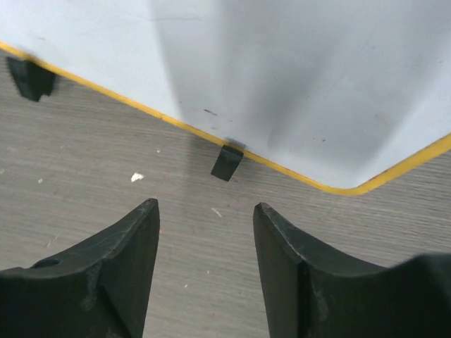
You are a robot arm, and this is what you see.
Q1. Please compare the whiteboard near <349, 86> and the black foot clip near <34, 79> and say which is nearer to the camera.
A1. The whiteboard

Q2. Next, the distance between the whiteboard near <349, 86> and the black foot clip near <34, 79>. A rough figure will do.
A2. Around 0.19 m

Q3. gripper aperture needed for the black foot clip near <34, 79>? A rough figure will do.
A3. Around 0.03 m

